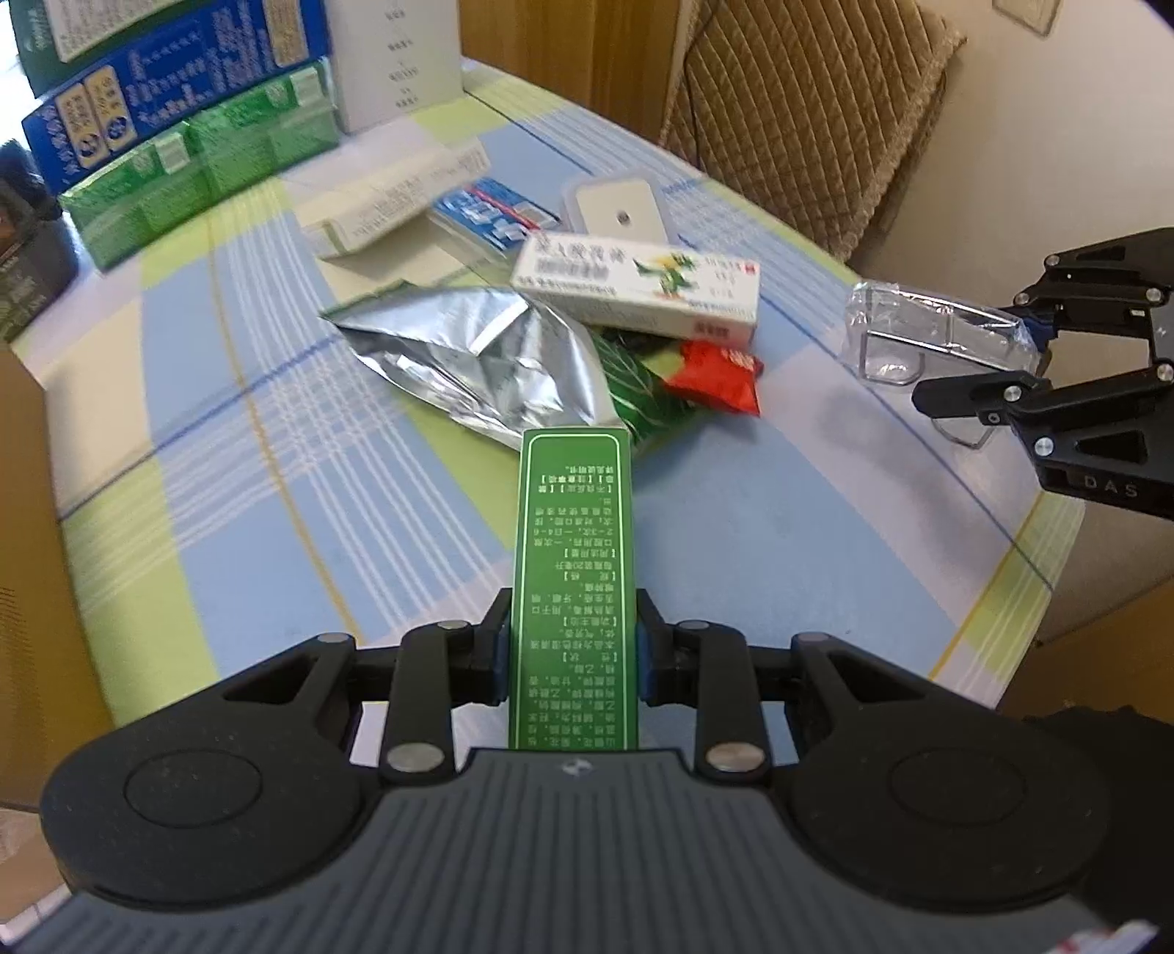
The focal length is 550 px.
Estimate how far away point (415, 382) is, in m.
0.262
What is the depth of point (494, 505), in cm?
25.2
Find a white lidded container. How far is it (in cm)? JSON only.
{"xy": [617, 213], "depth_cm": 31.0}
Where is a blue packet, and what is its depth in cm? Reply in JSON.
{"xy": [492, 213], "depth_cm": 31.5}
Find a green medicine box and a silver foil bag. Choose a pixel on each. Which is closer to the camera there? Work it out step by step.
Green medicine box: at (573, 580), depth ~ 13.3 cm
Silver foil bag: at (485, 360), depth ~ 25.3 cm
Depths: 13.3 < 25.3
Closer to the camera: green medicine box
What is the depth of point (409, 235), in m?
0.347
